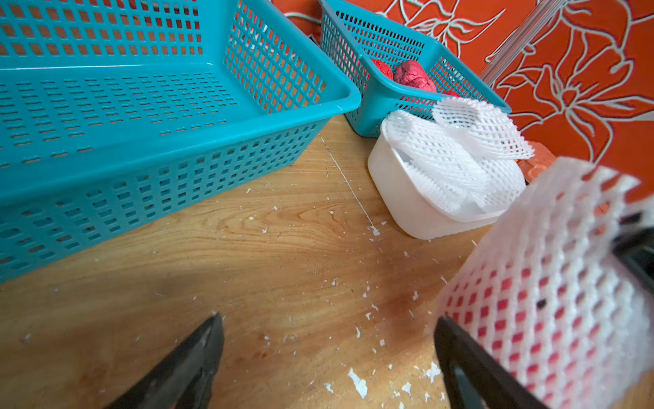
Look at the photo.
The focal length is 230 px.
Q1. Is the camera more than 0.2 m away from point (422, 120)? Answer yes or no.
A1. yes

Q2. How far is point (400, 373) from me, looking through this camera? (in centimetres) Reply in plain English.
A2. From the lens, point (400, 373) is about 19.4 cm away.

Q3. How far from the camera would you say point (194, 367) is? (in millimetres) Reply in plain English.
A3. Point (194, 367) lies at roughly 72 mm from the camera.

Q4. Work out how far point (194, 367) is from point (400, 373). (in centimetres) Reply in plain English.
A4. From point (194, 367) to point (400, 373) it is 18.2 cm.

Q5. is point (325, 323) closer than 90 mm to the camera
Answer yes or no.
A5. no

